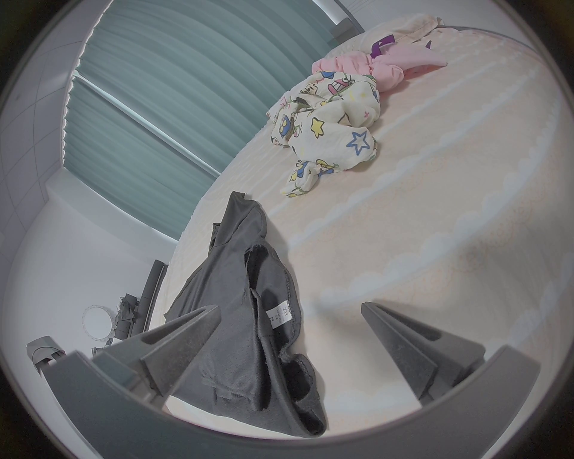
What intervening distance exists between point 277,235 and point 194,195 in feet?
6.46

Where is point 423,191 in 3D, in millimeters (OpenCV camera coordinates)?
(111, -31, 98)

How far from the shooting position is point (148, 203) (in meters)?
1.73

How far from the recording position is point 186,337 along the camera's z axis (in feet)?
0.18

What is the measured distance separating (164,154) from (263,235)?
188.8cm

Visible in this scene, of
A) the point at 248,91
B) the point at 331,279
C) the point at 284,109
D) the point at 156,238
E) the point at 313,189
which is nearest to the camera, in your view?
the point at 331,279

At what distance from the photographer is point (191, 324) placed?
6.1 centimetres

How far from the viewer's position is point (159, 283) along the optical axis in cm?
179.2

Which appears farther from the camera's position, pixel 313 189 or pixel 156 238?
pixel 156 238

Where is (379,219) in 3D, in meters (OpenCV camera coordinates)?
(0.078, -0.009, 0.119)

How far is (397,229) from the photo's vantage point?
0.342 feet

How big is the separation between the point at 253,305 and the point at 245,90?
1548 mm

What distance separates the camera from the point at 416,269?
0.08 meters

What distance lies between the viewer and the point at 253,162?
0.54m

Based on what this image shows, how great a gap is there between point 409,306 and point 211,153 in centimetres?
177.3

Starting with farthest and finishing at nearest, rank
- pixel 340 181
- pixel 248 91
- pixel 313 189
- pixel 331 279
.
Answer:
pixel 248 91 > pixel 313 189 > pixel 340 181 > pixel 331 279

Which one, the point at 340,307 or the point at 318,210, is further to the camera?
the point at 318,210

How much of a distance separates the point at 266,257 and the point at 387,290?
0.13 m

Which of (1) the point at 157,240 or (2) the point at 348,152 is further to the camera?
(1) the point at 157,240

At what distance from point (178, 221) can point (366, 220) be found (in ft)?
8.48

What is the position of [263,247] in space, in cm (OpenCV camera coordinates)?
(-2.6, 2.0, 17.5)

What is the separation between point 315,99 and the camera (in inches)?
9.13

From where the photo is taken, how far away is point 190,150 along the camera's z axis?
1330mm
